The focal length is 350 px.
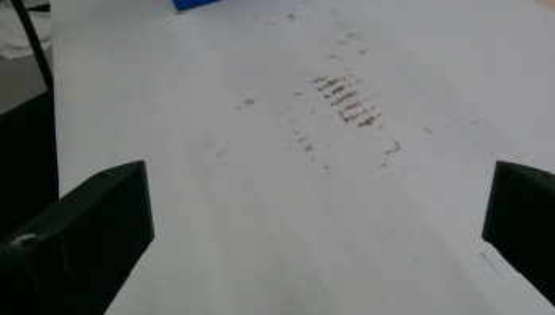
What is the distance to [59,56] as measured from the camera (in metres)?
0.377

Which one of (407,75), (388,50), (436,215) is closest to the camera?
(436,215)

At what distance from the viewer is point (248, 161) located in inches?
10.52

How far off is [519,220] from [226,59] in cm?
30.9

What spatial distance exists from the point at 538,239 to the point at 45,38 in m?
1.905

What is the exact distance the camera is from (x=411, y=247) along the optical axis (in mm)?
214

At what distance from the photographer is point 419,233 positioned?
219 millimetres

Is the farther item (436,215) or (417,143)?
(417,143)

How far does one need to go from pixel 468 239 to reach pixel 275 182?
131mm

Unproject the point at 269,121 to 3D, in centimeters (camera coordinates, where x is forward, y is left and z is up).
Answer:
(29.1, 0.7, 3.0)

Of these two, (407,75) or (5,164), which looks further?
(5,164)

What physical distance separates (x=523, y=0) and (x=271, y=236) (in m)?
0.386

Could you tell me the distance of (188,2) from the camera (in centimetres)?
41.0

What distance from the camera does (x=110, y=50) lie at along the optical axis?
0.377 metres

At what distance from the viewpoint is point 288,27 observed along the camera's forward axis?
0.374 metres

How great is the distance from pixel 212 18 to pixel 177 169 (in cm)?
21.5

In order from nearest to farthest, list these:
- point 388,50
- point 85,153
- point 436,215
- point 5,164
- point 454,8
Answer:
point 436,215
point 85,153
point 388,50
point 454,8
point 5,164

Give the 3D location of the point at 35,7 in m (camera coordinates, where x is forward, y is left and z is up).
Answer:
(1.619, 1.129, 0.703)

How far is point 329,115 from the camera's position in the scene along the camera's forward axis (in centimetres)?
28.9

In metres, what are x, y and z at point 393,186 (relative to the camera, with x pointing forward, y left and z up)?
(0.242, -0.082, -0.021)

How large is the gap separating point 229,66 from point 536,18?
32.3 centimetres

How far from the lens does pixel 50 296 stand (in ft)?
0.195

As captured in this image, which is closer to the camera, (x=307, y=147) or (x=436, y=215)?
(x=436, y=215)
